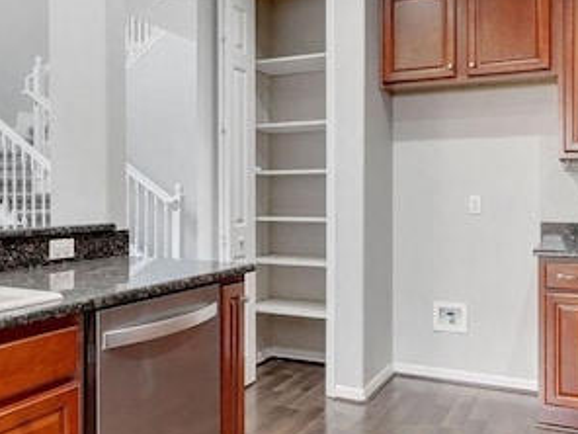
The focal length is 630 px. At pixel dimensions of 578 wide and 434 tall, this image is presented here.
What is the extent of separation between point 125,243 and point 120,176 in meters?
0.29

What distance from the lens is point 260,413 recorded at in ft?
11.2

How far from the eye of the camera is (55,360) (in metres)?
1.57

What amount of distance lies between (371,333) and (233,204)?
114 centimetres

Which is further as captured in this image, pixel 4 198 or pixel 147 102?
pixel 147 102

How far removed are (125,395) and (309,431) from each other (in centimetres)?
161

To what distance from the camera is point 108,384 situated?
1.69 metres

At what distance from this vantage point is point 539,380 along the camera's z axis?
317 centimetres

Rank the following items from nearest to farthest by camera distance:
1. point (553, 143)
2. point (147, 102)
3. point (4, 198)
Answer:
point (553, 143), point (4, 198), point (147, 102)

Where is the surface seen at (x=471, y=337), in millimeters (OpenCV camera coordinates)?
(1128, 745, 3898)

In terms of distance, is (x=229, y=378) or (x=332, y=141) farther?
(x=332, y=141)

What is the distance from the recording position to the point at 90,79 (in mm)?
2666

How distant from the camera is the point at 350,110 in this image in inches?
143

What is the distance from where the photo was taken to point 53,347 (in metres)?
1.56

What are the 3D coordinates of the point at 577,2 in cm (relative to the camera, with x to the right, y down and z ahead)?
(151, -113, 334)

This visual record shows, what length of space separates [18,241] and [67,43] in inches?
38.1

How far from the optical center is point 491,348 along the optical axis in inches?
152

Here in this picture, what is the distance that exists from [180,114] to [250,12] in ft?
6.86

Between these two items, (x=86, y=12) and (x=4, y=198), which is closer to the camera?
(x=86, y=12)

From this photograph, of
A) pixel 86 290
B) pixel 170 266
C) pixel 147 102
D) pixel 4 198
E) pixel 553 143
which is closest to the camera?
pixel 86 290

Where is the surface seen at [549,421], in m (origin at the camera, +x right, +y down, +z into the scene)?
(1.30, 1.02, 3.15)

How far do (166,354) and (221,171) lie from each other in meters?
2.03

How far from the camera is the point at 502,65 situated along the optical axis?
3.54 meters
